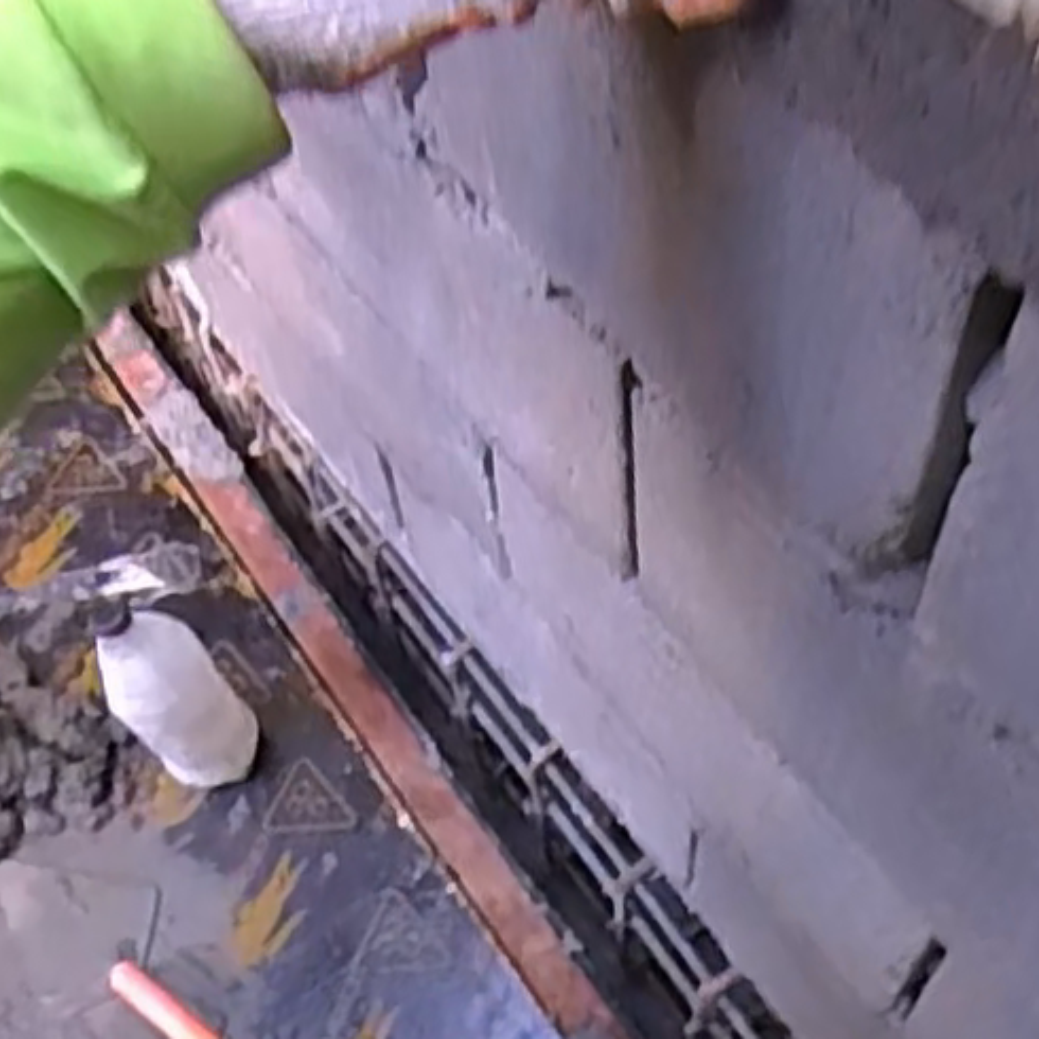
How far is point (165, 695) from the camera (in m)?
1.168
